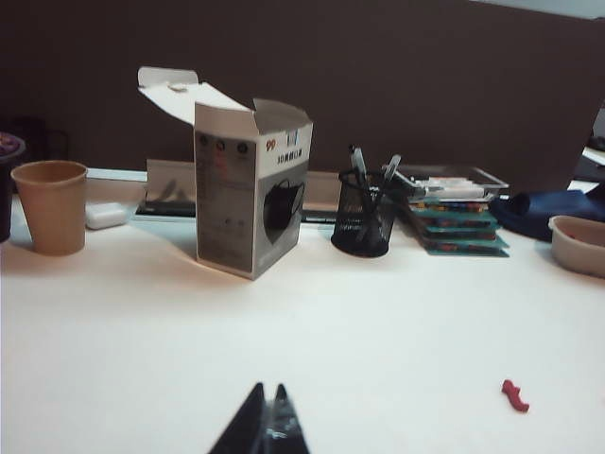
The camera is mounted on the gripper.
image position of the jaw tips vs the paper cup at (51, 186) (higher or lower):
lower
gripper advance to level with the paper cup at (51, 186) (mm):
348
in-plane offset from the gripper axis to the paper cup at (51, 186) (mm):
left: 265; down: 101
